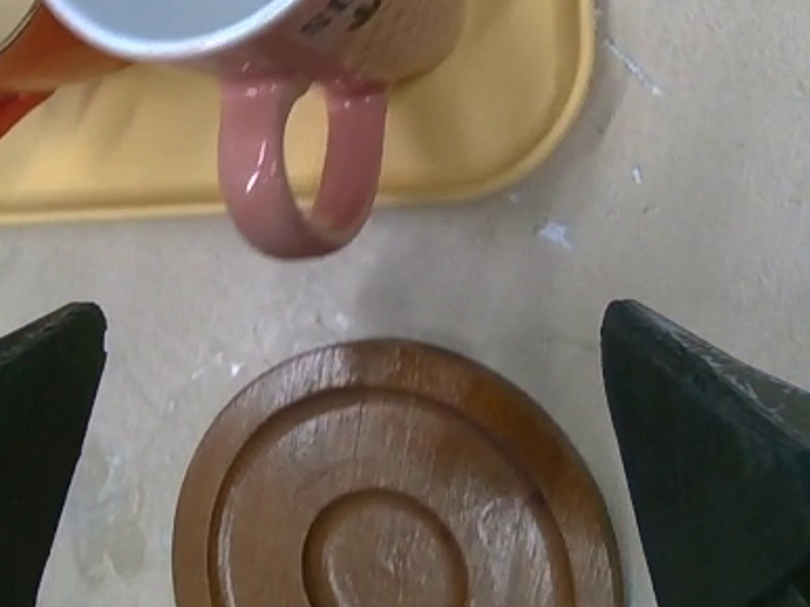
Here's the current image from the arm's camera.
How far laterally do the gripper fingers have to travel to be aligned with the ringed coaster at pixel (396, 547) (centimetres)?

0.8 cm to the right

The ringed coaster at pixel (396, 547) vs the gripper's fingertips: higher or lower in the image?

Lower

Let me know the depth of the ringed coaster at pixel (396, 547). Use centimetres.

About 19.0 cm

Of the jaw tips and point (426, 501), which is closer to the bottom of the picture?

Point (426, 501)

